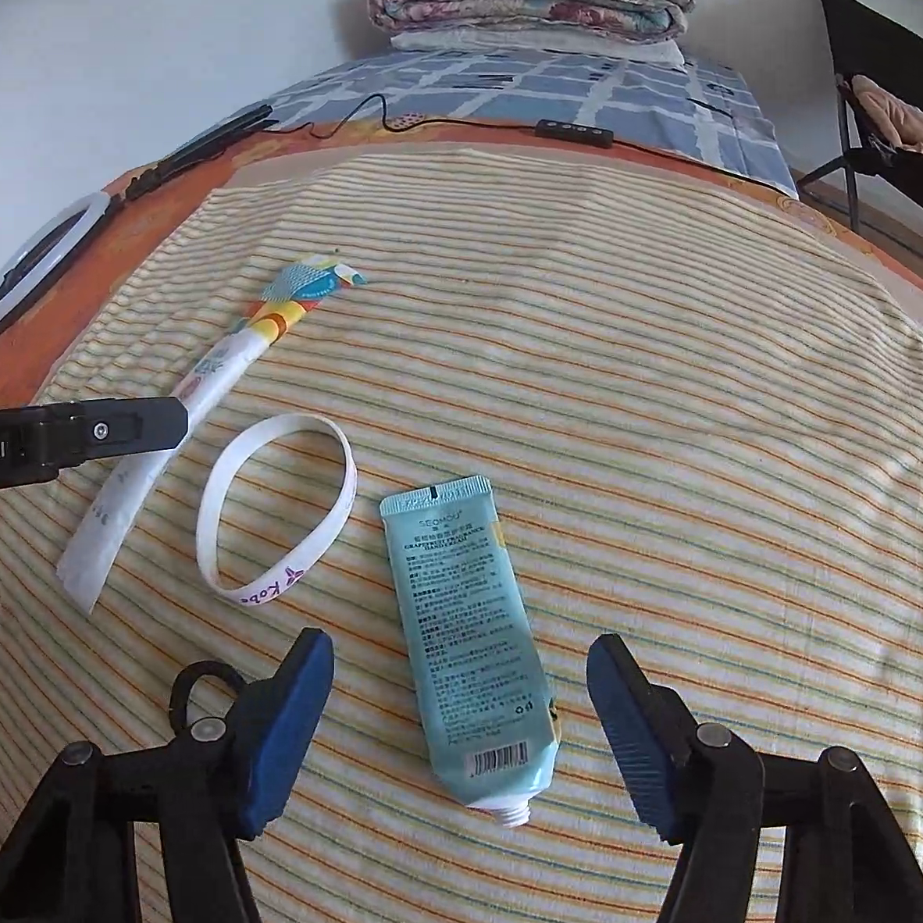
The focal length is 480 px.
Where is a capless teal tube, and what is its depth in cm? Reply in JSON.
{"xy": [464, 632], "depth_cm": 13.3}
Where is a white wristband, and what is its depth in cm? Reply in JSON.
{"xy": [276, 509], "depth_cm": 16.7}
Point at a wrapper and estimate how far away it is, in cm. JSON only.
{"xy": [228, 359], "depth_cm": 17.6}
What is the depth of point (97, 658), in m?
0.15
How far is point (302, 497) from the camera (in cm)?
16.8
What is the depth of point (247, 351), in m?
0.18
